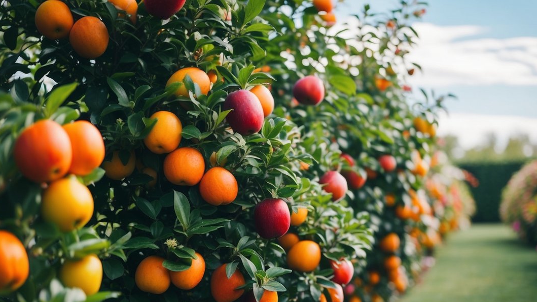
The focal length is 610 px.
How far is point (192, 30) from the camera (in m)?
1.042
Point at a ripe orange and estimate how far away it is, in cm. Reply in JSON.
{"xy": [43, 151], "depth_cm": 72.1}
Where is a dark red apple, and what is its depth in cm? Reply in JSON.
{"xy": [244, 112], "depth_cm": 97.2}
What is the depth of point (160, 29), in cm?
101.1
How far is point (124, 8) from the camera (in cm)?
100.7
